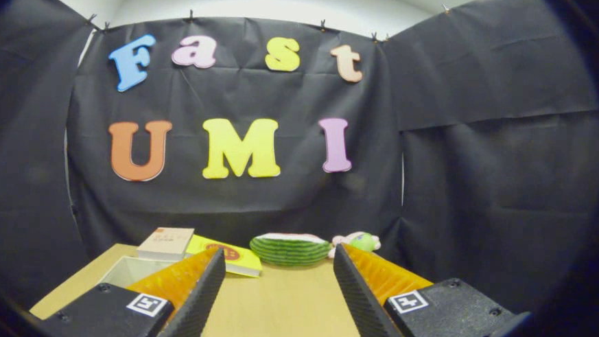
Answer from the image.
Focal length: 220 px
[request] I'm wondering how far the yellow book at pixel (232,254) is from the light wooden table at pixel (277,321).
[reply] 35.4 centimetres
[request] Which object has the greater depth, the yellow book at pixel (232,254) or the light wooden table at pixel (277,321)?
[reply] the yellow book
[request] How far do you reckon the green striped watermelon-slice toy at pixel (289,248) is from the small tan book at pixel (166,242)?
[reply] 44.4 centimetres
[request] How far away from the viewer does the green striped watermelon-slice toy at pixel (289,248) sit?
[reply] 74.2 centimetres
